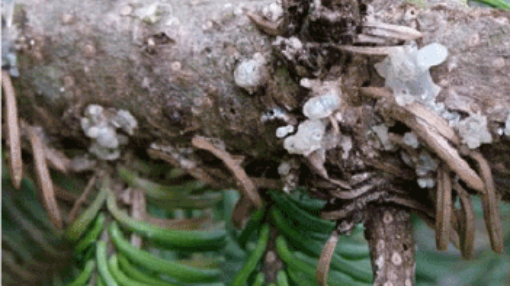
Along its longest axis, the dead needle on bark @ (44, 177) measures 0.5 in.
